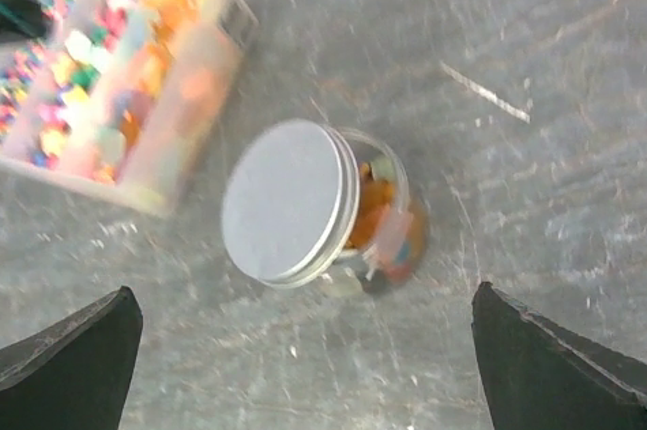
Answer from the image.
- is the jar at (323, 212) over 0.1 metres wide
1. No
2. Yes
- 1.
- Measure the lid at (294, 184) to the jar at (323, 212), straight line.
1. 0.026 metres
2. 0.008 metres
3. 0.014 metres
4. 0.047 metres
- 1.
- What's the overall length of the jar at (323, 212)?
1. 0.171 metres
2. 0.109 metres
- 2.
- How far away from the viewer does the jar at (323, 212) sit?
1. 0.150 metres
2. 0.272 metres
- 2.
